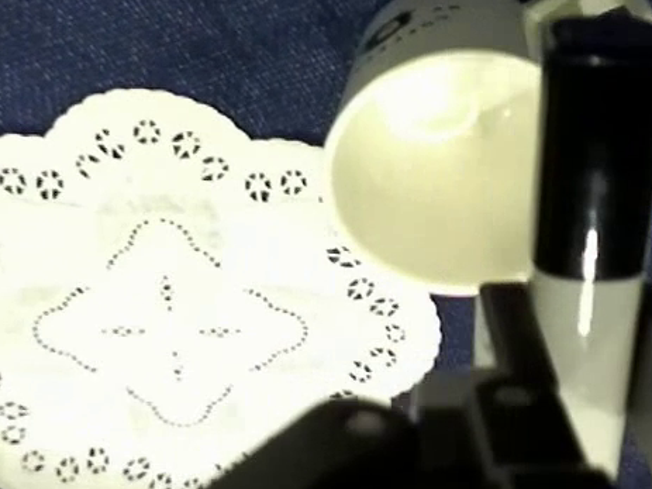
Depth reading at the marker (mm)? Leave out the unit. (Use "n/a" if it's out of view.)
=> 154
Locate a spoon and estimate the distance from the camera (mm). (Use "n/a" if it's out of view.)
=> n/a
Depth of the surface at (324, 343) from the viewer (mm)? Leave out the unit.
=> 504
